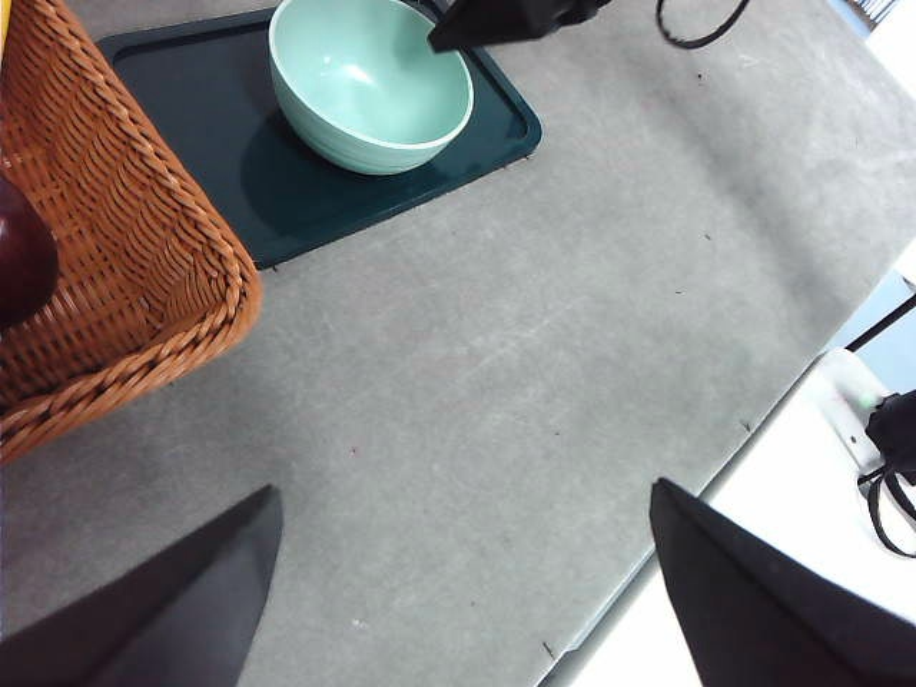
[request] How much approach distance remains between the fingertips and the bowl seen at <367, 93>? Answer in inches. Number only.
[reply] 14.2
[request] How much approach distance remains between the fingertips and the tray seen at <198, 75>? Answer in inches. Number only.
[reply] 12.5
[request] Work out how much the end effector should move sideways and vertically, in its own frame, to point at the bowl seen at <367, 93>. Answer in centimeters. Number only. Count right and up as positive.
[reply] -6.9, 7.5
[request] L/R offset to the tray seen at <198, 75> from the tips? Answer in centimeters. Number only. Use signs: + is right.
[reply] -16.3
